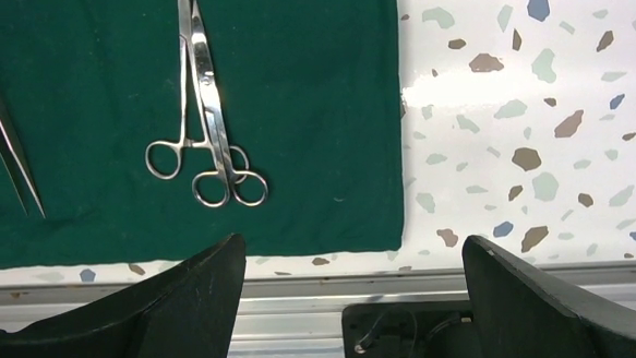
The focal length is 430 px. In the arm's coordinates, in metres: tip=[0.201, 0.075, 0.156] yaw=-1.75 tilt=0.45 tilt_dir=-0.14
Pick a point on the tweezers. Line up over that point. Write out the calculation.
Tweezers: pixel (13, 157)
Going straight down, the gripper lands at: (360, 129)
Error right in the image ≈ -0.239 m
Error up in the image ≈ -0.020 m
Image right, in the arm's axes = (cos(yaw), sin(yaw)) = (cos(-1.75), sin(-1.75)) = (-0.178, -0.984)
Image up, in the arm's axes = (-sin(yaw), cos(yaw)) = (0.984, -0.178)
Move = error right * image right + error up * image up = -0.239 * (-0.178, -0.984) + (-0.020) * (0.984, -0.178) = (0.023, 0.239) m
Target = tip + move = (0.201, 0.075) + (0.023, 0.239) = (0.224, 0.314) m
Distance to move = sqrt(0.023^2 + 0.239^2) = 0.240 m
Lined up to begin with (within 0.02 m)? 0.240 >= 0.02, so no
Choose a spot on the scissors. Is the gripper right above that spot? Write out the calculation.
Scissors: pixel (194, 51)
Going straight down, the gripper lands at: (360, 129)
Error right in the image ≈ -0.101 m
Error up in the image ≈ 0.050 m
Image right, in the arm's axes = (cos(yaw), sin(yaw)) = (cos(-1.75), sin(-1.75)) = (-0.178, -0.984)
Image up, in the arm's axes = (-sin(yaw), cos(yaw)) = (0.984, -0.178)
Move = error right * image right + error up * image up = -0.101 * (-0.178, -0.984) + 0.050 * (0.984, -0.178) = (0.067, 0.090) m
Target = tip + move = (0.201, 0.075) + (0.067, 0.090) = (0.268, 0.165) m
Distance to move = sqrt(0.067^2 + 0.090^2) = 0.112 m
Lined up (within 0.02 m)? 0.112 >= 0.02, so no
